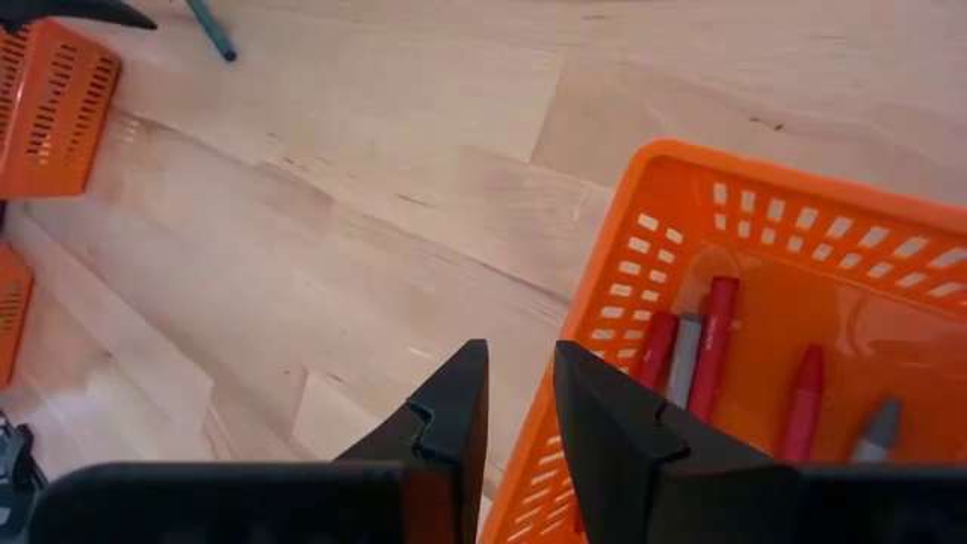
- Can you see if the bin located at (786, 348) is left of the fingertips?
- No.
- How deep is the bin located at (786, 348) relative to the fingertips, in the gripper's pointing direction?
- 4.0 centimeters.
